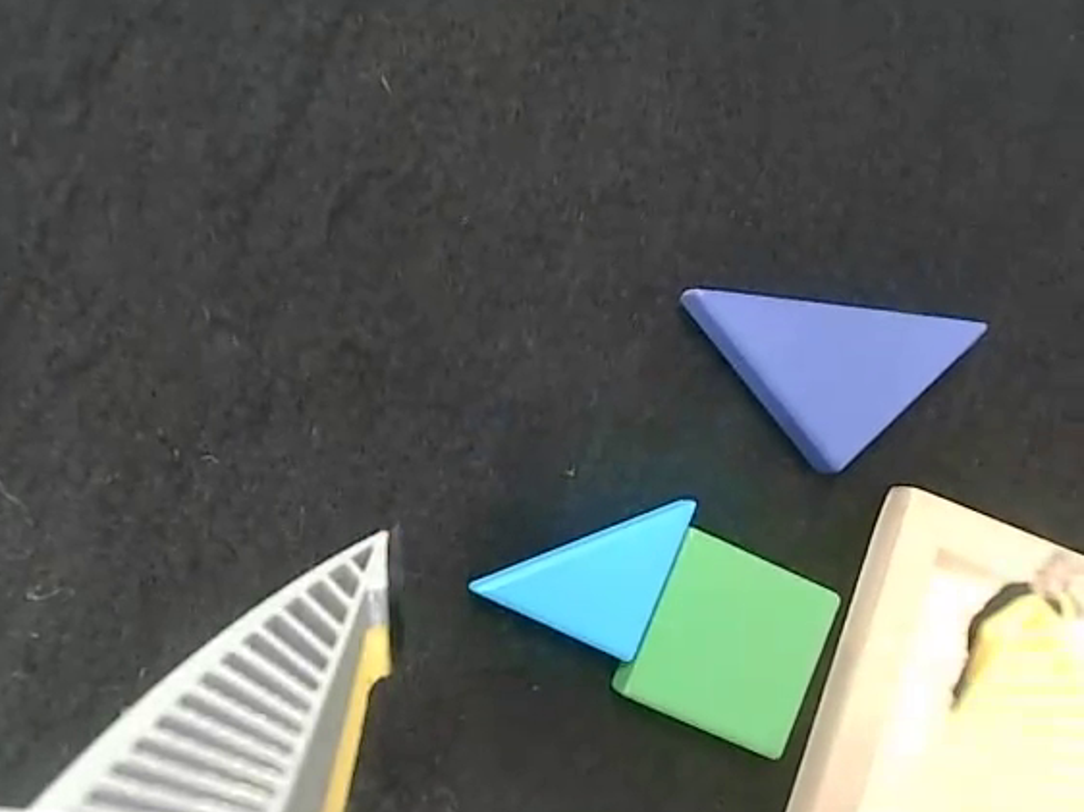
**Question:** If paint floods the photo upward from the bottom, does the green square at (730, 649) stay clear of it longer than the blue triangle at (834, 369)?
**Answer:** no

**Question:** Pushing it toward the image centre, which direction does the green square at (730, 649) go: left or right?
**Answer:** left

**Question:** To move the green square at (730, 649) to the centre of the picture, should it be slid right or left?
**Answer:** left

